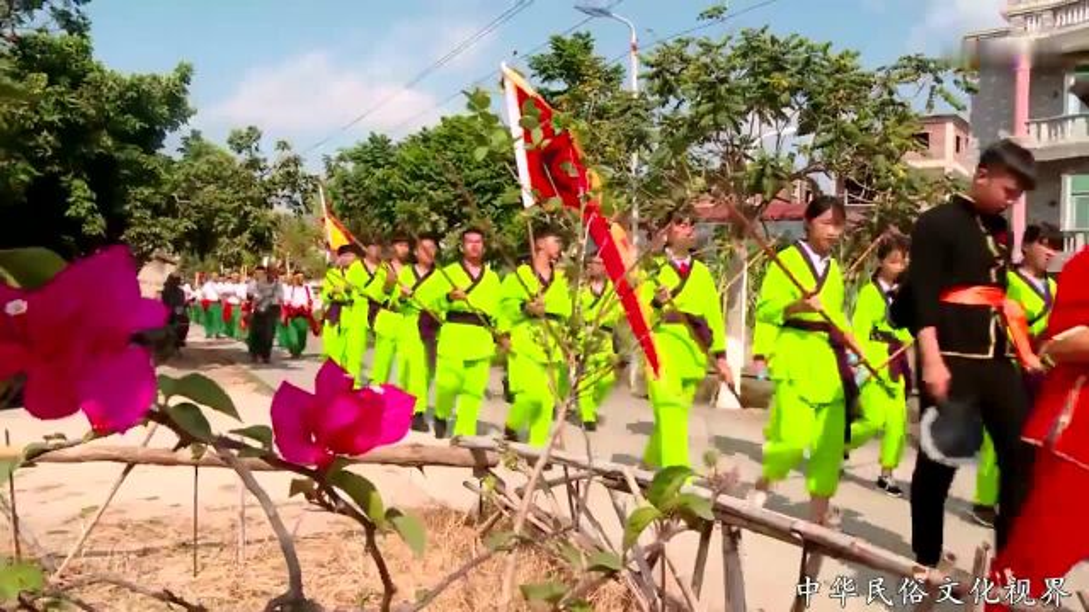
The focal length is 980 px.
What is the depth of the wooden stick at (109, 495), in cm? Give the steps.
Endpoints: (156, 423), (57, 577)
Real span ≈ 41.1 cm
Span in pixels = √((156 − 57)² + (577 − 423)²) = 183 px
Depth = focal length × real span / span in pixels = 980 × 41.1 / 183 = 220.1 cm
